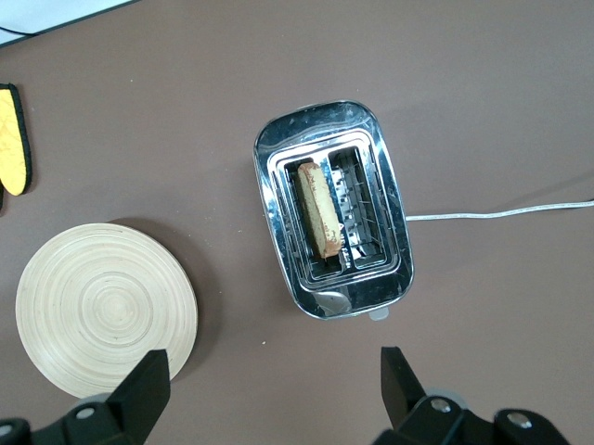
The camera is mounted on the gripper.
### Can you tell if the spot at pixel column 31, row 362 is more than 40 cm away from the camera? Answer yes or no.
Yes.

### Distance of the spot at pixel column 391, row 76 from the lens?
About 57.0 cm from the camera.

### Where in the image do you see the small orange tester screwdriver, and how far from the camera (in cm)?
There isn't a small orange tester screwdriver in this view.

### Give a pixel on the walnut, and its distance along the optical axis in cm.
I can't find the walnut in this picture.

